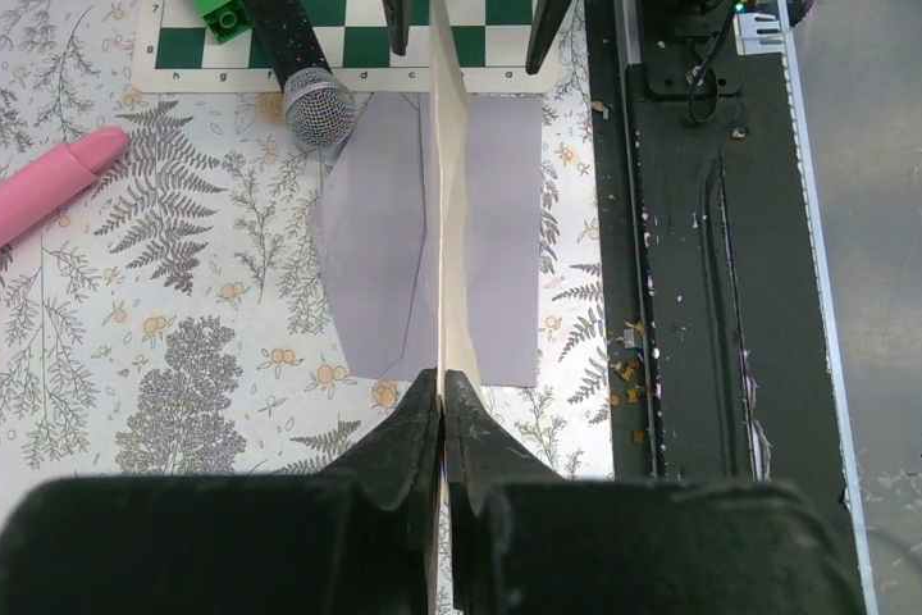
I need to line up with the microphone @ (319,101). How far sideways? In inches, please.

3.5 in to the left

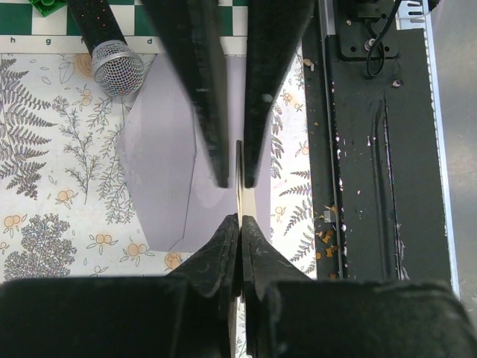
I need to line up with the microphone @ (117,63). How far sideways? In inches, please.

4.8 in to the left

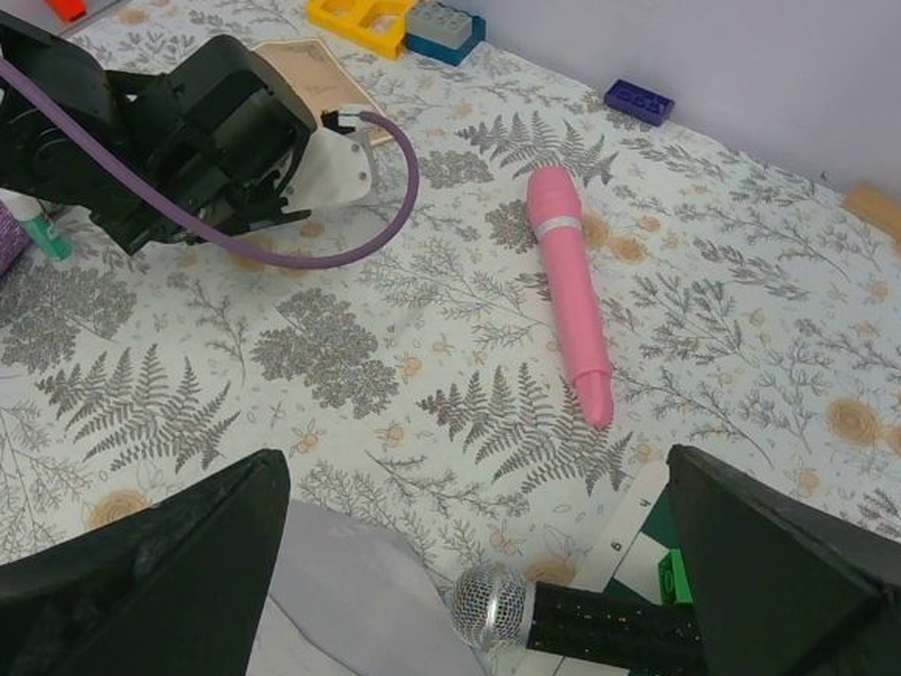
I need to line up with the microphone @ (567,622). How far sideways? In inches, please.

2.0 in to the right

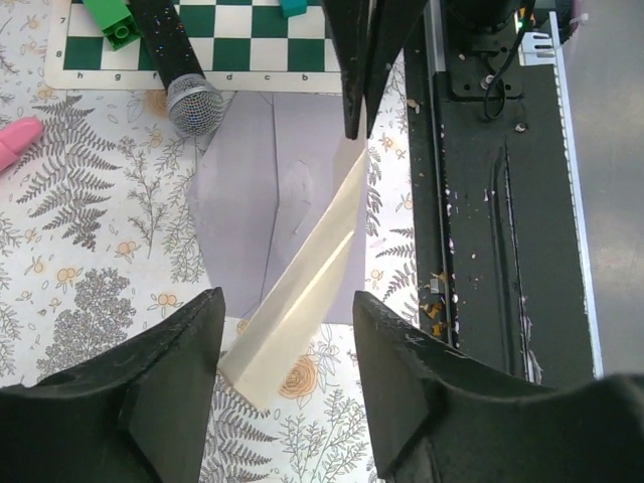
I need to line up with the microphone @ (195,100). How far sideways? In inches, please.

3.1 in to the left

